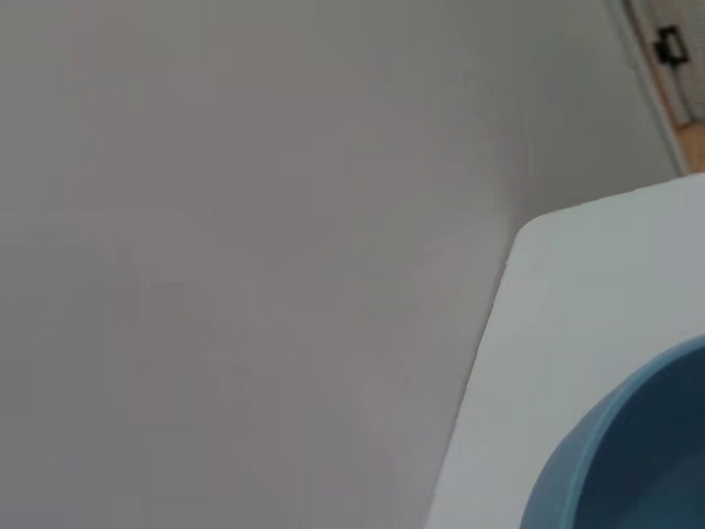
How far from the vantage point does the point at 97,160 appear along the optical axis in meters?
0.35

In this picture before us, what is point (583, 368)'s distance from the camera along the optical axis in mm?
501

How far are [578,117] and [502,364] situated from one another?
0.50 meters

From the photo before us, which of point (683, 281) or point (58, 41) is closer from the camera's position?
point (58, 41)

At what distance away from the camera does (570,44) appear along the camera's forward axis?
96.0 cm

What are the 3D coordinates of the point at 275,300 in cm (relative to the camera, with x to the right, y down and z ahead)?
(-4.4, 2.1, 42.5)

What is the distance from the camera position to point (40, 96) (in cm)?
33.8

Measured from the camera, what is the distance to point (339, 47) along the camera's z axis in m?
0.54

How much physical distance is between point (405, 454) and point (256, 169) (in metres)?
0.23

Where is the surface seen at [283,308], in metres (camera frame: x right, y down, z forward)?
(-0.039, 0.026, 0.428)

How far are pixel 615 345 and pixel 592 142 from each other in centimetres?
51.1

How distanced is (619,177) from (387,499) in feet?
2.32

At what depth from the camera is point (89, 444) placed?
31.5 cm

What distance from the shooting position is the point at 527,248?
0.66m

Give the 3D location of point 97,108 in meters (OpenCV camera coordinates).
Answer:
(-0.132, -0.085, 0.360)

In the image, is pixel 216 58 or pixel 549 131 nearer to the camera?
pixel 216 58

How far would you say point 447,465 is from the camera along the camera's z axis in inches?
20.18

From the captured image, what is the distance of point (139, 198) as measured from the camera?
0.37 m

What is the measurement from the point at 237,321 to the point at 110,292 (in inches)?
3.18

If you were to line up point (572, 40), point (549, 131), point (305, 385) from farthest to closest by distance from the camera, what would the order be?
1. point (572, 40)
2. point (549, 131)
3. point (305, 385)

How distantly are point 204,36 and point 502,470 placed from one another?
0.36 m

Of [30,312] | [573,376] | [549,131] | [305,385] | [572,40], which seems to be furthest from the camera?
[572,40]

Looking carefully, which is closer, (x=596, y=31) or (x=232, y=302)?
(x=232, y=302)
